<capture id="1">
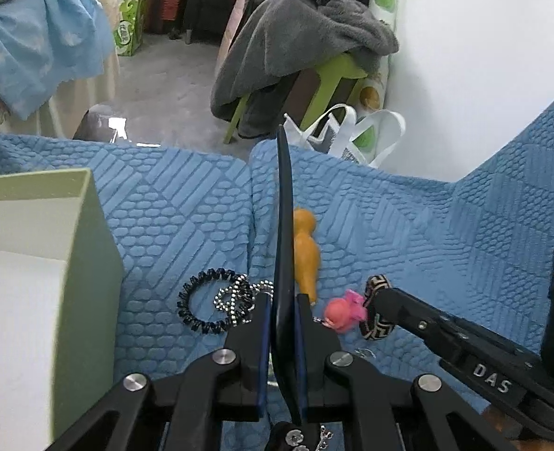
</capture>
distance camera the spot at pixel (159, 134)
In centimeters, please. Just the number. 85.5
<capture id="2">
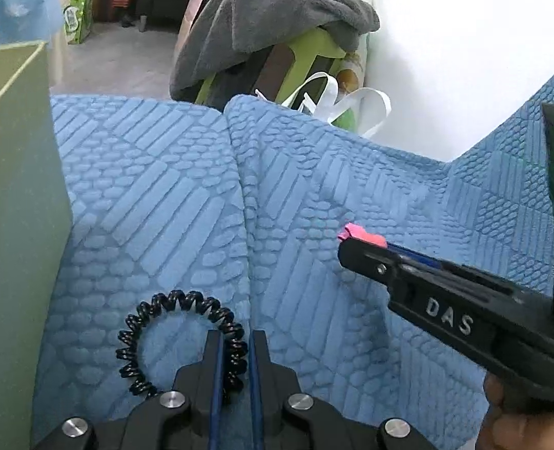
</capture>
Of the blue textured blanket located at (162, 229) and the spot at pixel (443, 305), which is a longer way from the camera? blue textured blanket located at (162, 229)
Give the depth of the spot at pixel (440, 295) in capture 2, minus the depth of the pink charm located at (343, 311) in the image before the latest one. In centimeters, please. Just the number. -11.9
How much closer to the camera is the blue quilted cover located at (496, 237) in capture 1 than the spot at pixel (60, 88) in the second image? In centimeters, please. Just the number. 45.1
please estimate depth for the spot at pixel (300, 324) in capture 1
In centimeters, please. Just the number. 9.7
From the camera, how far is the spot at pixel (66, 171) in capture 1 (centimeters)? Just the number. 10.5
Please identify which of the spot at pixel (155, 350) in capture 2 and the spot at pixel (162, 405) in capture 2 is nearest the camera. spot at pixel (162, 405) in capture 2
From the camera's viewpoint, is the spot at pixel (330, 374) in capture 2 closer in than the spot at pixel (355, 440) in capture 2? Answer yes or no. No.
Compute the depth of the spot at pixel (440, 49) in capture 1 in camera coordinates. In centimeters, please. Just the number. 56.0
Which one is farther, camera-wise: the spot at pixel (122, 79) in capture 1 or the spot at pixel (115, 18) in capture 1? spot at pixel (122, 79) in capture 1
